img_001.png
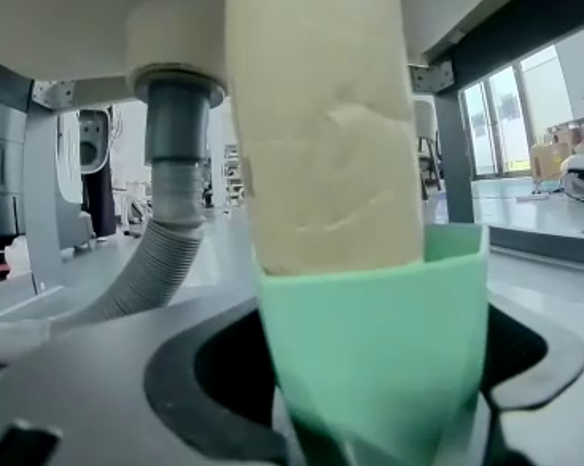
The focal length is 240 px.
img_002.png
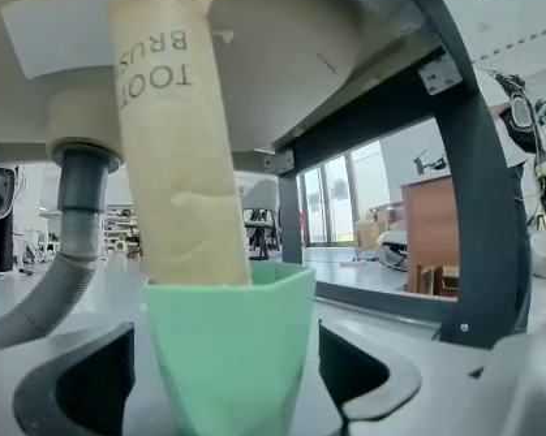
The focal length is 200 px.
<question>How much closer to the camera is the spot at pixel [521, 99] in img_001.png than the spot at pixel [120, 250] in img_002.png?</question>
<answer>162.2 cm</answer>
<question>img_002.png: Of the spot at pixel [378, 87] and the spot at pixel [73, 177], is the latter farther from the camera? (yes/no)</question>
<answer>No</answer>
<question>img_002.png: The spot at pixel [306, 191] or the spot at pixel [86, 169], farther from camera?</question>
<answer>The spot at pixel [306, 191]</answer>
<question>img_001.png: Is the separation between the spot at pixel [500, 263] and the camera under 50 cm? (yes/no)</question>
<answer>Yes</answer>
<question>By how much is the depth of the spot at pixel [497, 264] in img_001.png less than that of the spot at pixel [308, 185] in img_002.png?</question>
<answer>553.2 cm</answer>
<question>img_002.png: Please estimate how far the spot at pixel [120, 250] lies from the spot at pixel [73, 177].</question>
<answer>549.5 cm</answer>
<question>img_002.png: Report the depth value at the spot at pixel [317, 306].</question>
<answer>30.3 cm</answer>
